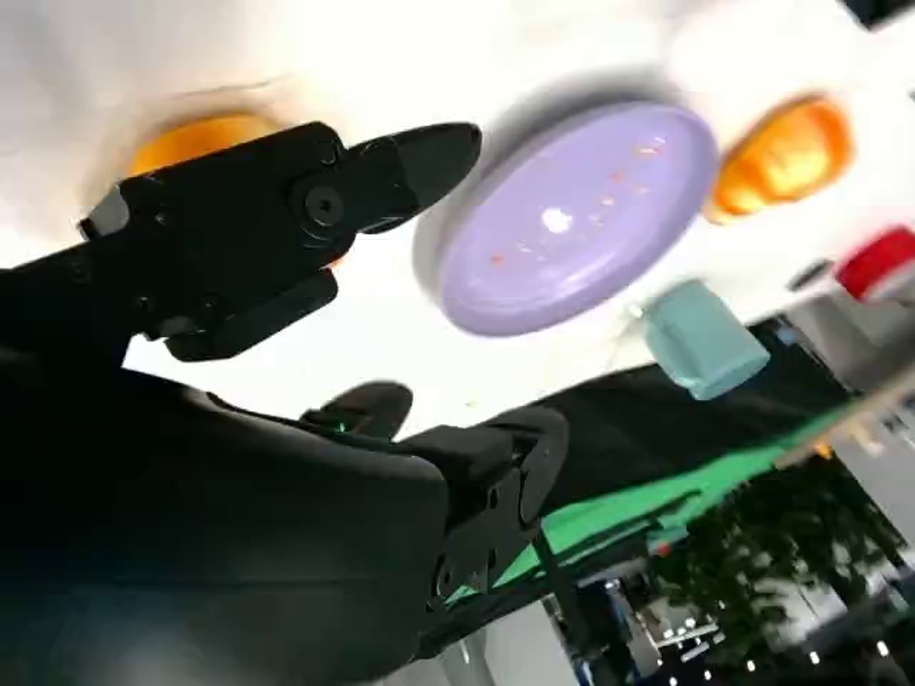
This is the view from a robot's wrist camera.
Q1. More than 0.12 m wide: is that true of the mug?
A1. No.

Q2. At what distance from the camera does the mug appear? Round it.
A2. About 0.54 m.

